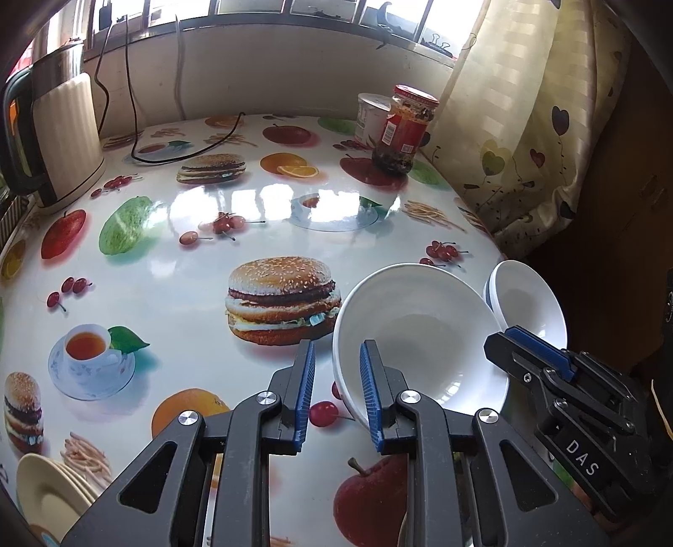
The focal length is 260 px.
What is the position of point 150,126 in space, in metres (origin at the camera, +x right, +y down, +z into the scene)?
(-0.381, -0.324, 0.359)

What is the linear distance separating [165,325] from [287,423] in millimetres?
153

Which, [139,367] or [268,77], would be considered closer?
[139,367]

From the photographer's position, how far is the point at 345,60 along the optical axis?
37.5 centimetres

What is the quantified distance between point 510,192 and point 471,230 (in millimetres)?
254

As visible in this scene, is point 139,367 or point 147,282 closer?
point 139,367

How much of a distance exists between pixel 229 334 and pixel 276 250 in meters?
0.091

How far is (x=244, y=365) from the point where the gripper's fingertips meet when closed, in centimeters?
7.8

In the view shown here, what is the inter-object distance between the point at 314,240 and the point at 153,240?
0.540 feet

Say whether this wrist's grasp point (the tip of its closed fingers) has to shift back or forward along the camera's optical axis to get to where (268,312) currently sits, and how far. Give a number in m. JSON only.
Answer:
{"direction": "forward", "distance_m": 0.065}

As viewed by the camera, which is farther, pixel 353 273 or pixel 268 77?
pixel 268 77

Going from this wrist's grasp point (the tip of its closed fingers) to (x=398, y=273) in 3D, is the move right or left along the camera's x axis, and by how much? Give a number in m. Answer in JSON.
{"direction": "right", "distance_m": 0.039}

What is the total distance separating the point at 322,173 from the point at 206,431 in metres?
0.325

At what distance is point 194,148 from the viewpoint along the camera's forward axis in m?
0.313

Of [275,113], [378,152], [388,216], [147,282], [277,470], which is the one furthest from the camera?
[275,113]

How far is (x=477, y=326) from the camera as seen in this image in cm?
15.1

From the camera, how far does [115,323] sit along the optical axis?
0.155 m

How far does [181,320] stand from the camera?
17.4 cm

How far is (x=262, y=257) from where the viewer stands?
0.225m

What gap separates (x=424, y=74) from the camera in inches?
16.39

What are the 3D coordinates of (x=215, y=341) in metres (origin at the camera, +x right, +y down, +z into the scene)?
(-0.087, 0.043, 0.173)

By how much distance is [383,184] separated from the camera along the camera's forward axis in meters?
0.341

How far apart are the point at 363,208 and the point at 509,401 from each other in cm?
26.6

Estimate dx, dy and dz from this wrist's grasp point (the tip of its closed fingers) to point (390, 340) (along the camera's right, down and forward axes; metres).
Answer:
(0.035, 0.001, 0.026)

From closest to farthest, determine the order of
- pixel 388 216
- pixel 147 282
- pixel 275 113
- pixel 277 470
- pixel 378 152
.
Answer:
1. pixel 277 470
2. pixel 147 282
3. pixel 388 216
4. pixel 378 152
5. pixel 275 113

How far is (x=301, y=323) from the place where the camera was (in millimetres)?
197

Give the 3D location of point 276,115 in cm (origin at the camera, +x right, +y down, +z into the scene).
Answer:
(-11.5, -33.2, 42.9)
